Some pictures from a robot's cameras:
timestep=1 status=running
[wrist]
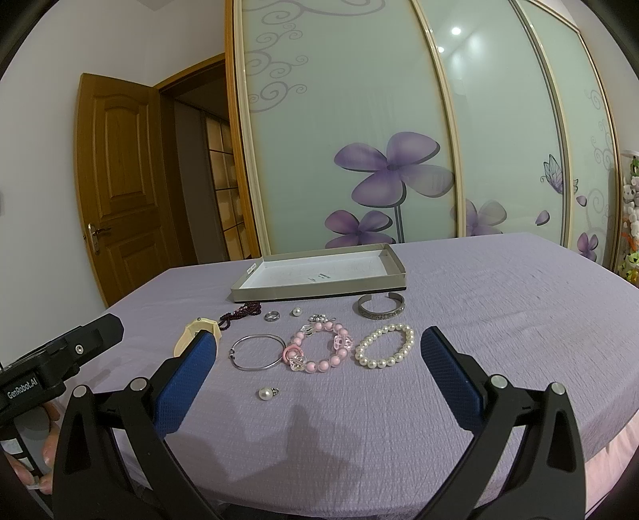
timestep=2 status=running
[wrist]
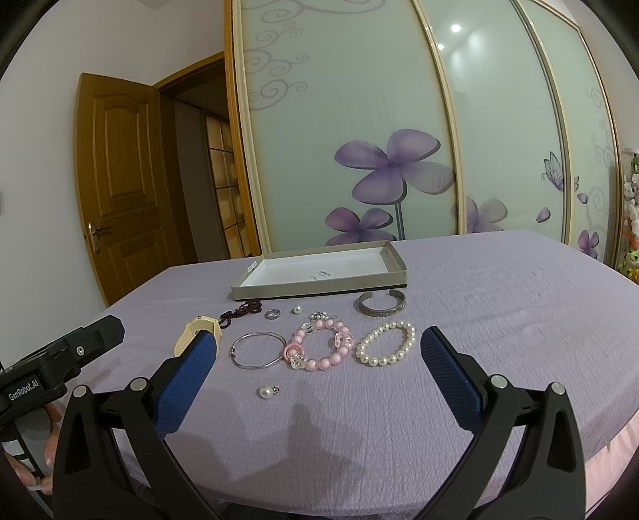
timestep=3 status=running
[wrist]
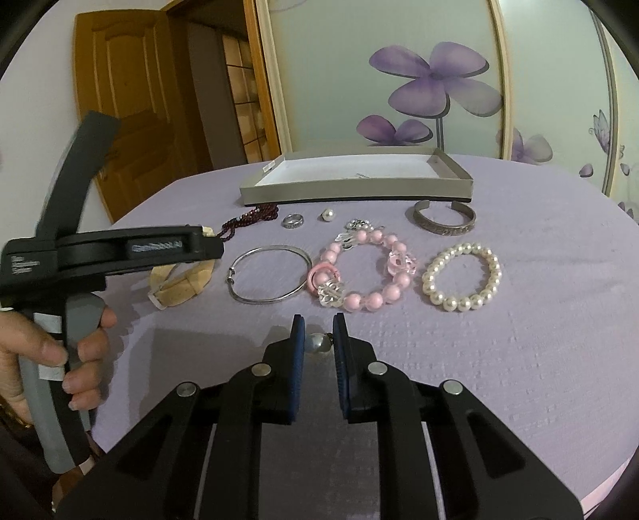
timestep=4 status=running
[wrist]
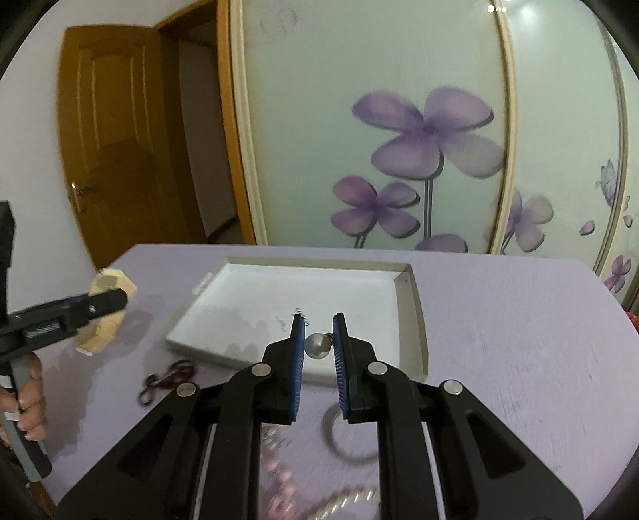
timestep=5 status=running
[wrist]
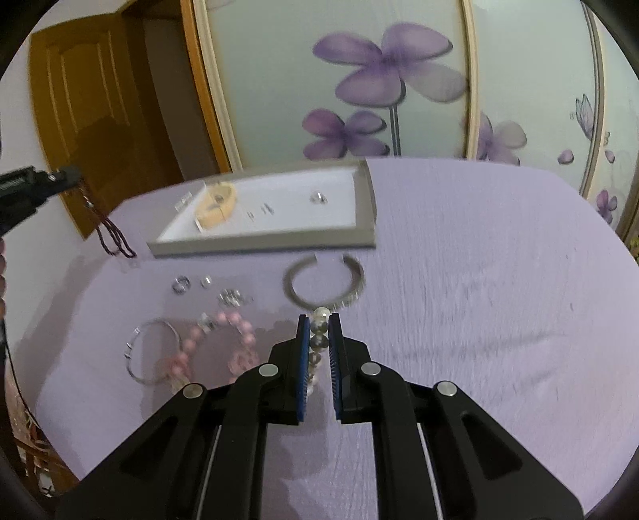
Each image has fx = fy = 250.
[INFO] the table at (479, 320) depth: 16.4cm.
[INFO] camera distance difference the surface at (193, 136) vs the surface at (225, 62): 141.9cm.
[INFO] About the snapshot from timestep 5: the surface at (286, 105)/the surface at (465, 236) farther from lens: The surface at (286, 105).
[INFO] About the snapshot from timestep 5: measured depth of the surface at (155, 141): 136.6cm.
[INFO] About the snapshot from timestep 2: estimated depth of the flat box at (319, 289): 38.6cm.
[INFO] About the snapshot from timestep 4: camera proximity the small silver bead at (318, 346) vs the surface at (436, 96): The small silver bead at (318, 346).
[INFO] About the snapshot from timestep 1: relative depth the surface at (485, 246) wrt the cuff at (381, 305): 16.7cm.
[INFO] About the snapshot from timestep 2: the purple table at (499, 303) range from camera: 27.0cm.
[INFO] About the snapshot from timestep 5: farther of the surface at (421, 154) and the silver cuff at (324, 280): The surface at (421, 154).
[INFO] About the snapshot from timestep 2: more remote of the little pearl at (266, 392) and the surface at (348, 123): The surface at (348, 123).
